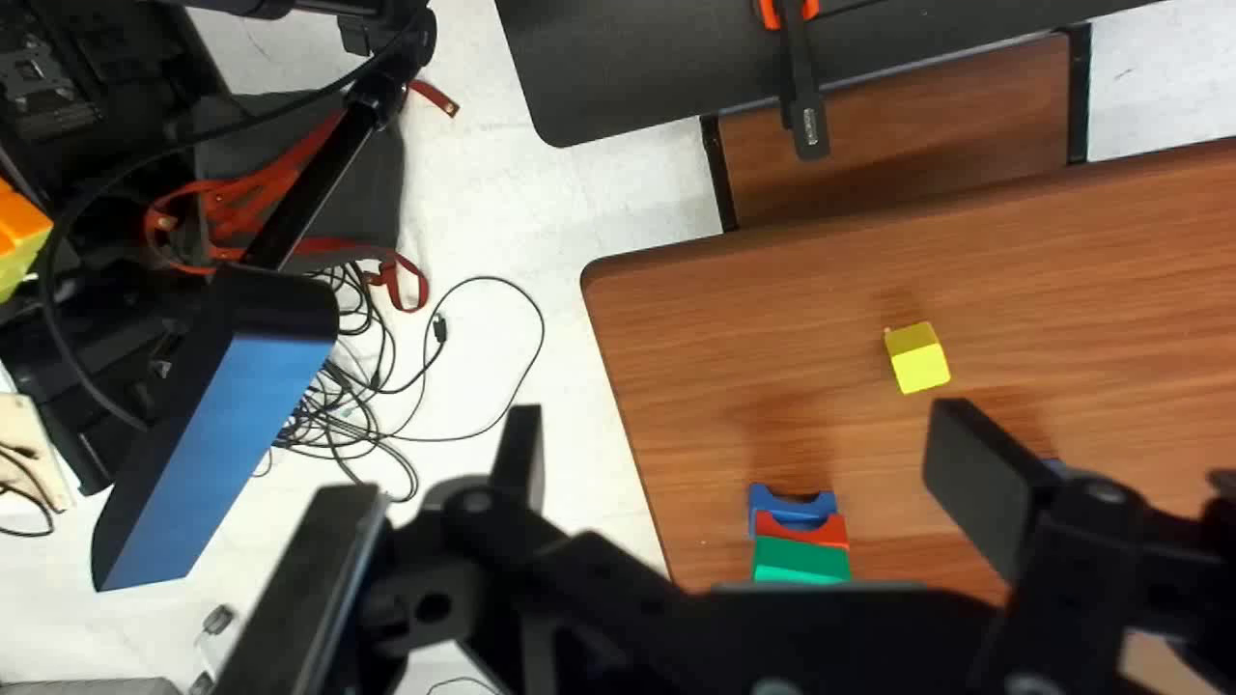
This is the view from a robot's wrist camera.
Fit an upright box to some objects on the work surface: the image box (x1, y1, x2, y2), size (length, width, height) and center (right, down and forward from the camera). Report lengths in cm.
red arch block: [755, 511, 850, 550]; [5.8, 1.0, 5.7]; [13.3, 12.1, 51.3] cm
blue arch block: [748, 484, 839, 538]; [6.3, 2.5, 3.2]; [12.9, 11.6, 52.6] cm

